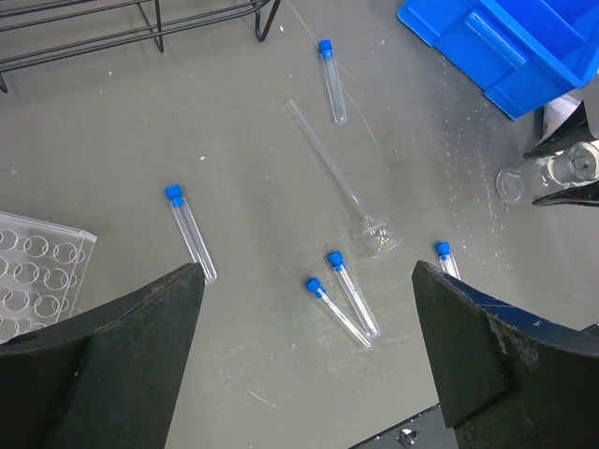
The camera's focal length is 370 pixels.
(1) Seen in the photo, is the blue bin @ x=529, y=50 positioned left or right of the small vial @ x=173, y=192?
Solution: right
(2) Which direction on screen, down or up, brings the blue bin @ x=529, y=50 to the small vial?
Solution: down
